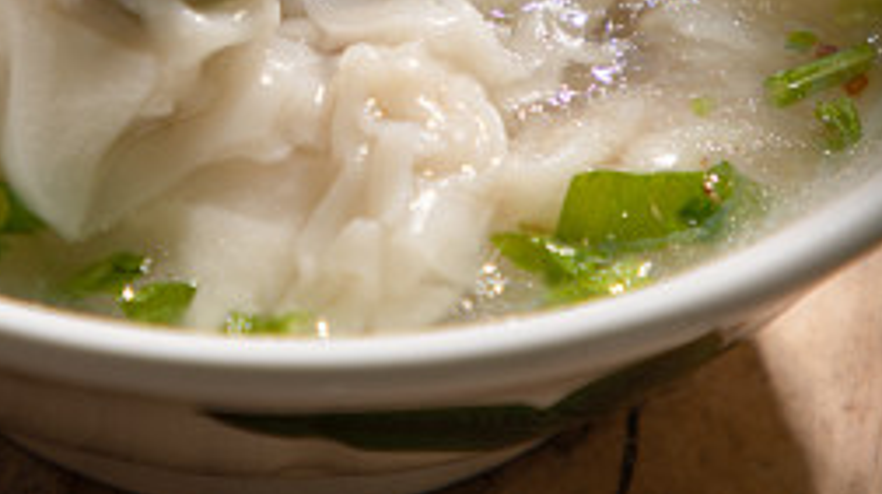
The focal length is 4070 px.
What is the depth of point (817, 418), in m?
0.433
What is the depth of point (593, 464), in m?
0.425
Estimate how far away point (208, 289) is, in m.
0.382
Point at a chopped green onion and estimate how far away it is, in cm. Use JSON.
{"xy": [628, 225], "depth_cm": 38.9}
